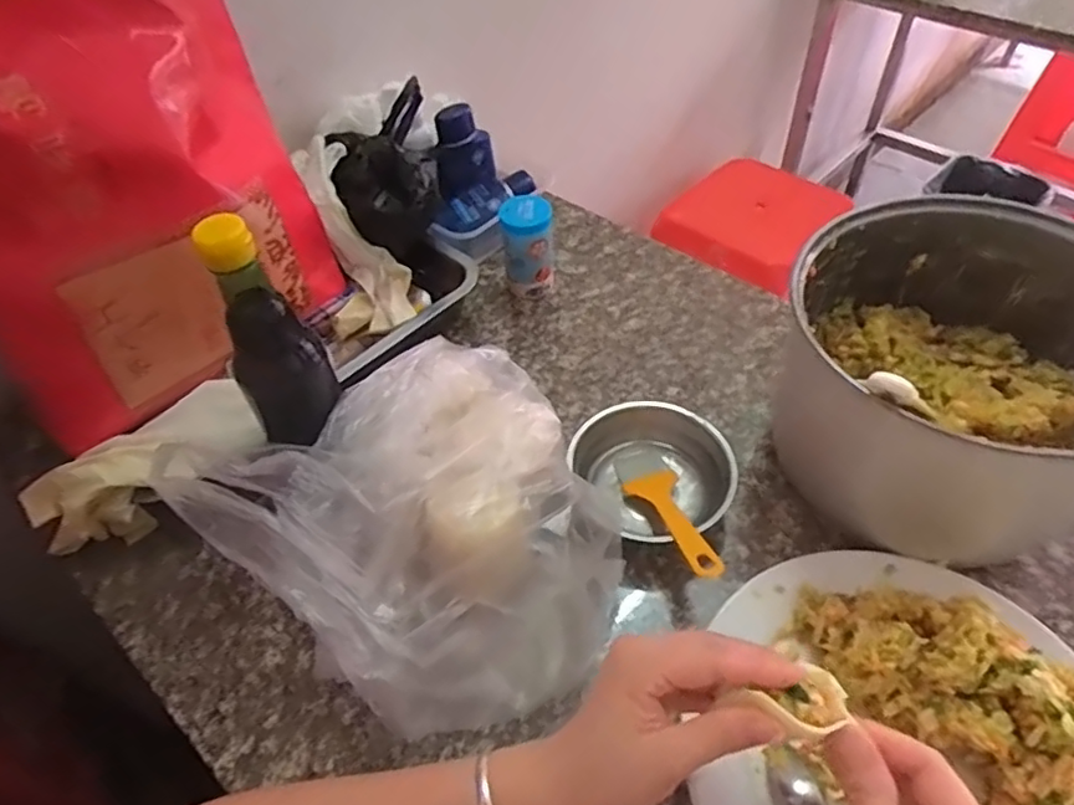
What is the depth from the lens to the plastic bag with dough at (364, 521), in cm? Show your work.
Edge pixels: (345, 392), (531, 712)
Physical span across the view ≈ 24.9 cm
Span in pixels = sqrt((531 - 345)^2 + (712 - 392)^2) = 370 px
Focal length ≈ 700 px
Distance from the camera = focal length * physical span / span in pixels = 700 * 24.9 / 370 = 47.1 cm
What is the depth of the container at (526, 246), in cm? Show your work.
Edge pixels: (522, 194), (536, 297)
Physical span across the view ≈ 10.0 cm
Span in pixels = sqrt((536 - 522)^2 + (297 - 194)^2) = 104 px
Distance from the camera = focal length * physical span / span in pixels = 700 * 10.0 / 104 = 67.3 cm
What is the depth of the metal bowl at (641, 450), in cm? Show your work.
Edge pixels: (568, 465), (737, 466)
Physical span across the view ≈ 12.8 cm
Span in pixels = sqrt((737 - 568)^2 + (466 - 465)^2) = 169 px
Distance from the camera = focal length * physical span / span in pixels = 700 * 12.8 / 169 = 53.0 cm
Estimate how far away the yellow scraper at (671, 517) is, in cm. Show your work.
Edge pixels: (625, 459), (723, 571)
Physical span across the view ≈ 10.5 cm
Span in pixels = sqrt((723 - 625)^2 + (571 - 459)^2) = 149 px
Distance from the camera = focal length * physical span / span in pixels = 700 * 10.5 / 149 = 49.3 cm
